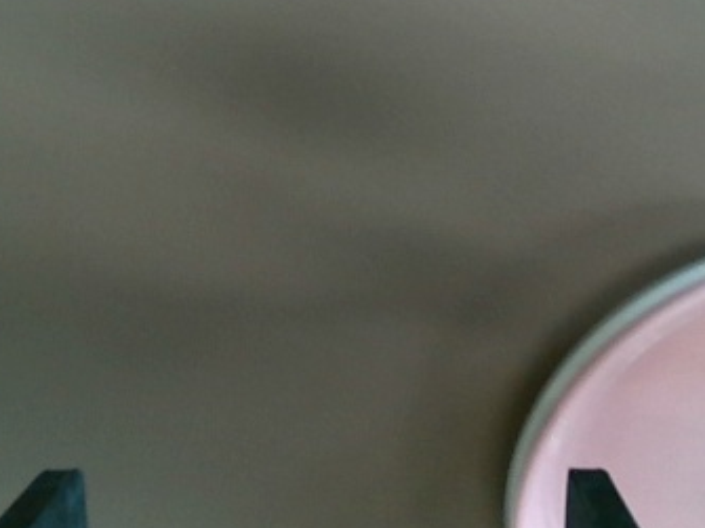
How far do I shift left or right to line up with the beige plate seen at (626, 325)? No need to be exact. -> Right by 4 in.
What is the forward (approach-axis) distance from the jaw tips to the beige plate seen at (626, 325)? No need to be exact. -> Approximately 4 in.
